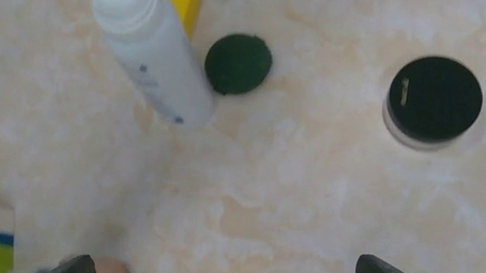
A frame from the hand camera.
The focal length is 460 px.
<question>Setting something down next to the dark green round disc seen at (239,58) but not between the black round compact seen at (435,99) and the dark green round disc, which side of the dark green round disc should it go, right or left?</question>
<answer>Left.</answer>
<question>Suppose the robot is aiming for the black round compact but is positioned above the dark green round disc by mistake. To fix this, should it move right or left?</question>
<answer>Right.</answer>
<question>Is a rightward sweep from the image centre the one that risks meeting the white bottle seen at (138,20)?</question>
<answer>No.</answer>
<question>If this photo were printed across a two-page spread, which page would the white bottle seen at (138,20) be on, right or left?</question>
<answer>Left.</answer>
<question>Cutting away the image from the top down, is the dark green round disc gone before the black round compact?</question>
<answer>Yes.</answer>
